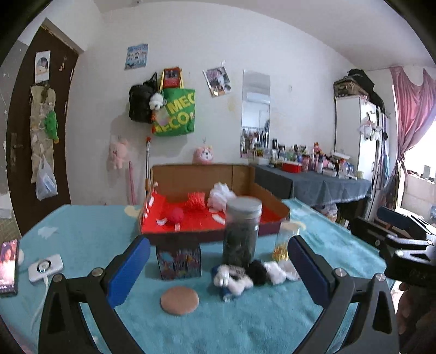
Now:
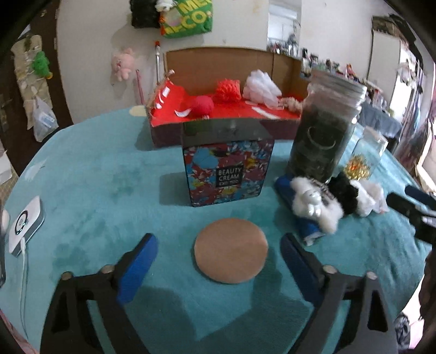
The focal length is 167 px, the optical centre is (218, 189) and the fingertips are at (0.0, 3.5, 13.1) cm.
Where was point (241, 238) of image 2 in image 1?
[185, 296]
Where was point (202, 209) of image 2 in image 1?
[167, 282]
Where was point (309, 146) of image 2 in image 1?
[228, 248]
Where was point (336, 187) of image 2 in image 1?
[250, 268]
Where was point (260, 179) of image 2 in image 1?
[198, 267]
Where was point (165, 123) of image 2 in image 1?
[149, 231]
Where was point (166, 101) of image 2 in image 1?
[151, 210]
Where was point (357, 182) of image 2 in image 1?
[275, 262]
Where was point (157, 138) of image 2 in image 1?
[143, 237]
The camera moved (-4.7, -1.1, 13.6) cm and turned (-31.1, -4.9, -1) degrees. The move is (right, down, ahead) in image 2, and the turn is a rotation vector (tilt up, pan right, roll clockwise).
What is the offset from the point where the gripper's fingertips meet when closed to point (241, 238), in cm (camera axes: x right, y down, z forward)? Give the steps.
Match in image 1: (185, 296)
Lens distortion: too large to triangulate
Depth ≈ 12.1 cm
Right of the camera ≈ 1.7 cm
Down from the camera ≈ 3.7 cm
Offset = (right, down, depth) - fingertips = (1.7, 3.7, 12.1) - (0.0, 3.5, 13.1) = (1.7, 0.2, -1.0) cm
Between the fingers? yes
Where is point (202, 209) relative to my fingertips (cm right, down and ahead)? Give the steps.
Match in image 1: (167, 282)
Lens distortion: too large to triangulate
Depth ≈ 15.0 cm
Right of the camera = (x - centre x) * depth / focal length = (202 - 218) * 15.0 / 167 = -1.4 cm
Down from the camera = (y - centre y) * depth / focal length = (209 - 189) * 15.0 / 167 = 1.8 cm
Offset = (right, down, depth) - fingertips = (-1.4, 1.8, 15.0) - (0.0, 3.5, 13.1) = (-1.4, -1.7, 1.9) cm
Between the fingers? no
